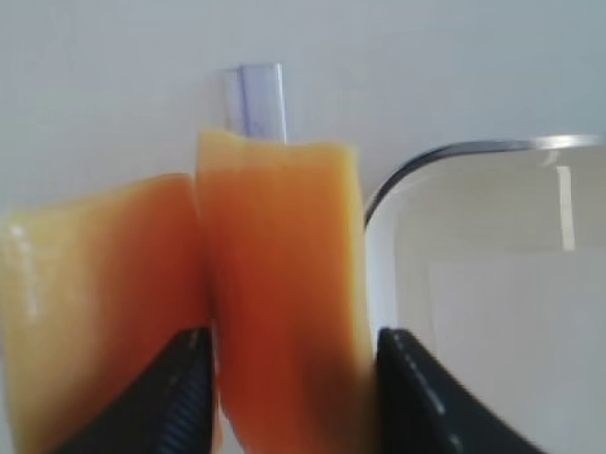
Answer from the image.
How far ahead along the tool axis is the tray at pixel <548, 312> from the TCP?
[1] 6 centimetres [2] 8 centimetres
[1]

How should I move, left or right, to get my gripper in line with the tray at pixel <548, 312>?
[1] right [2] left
[1]

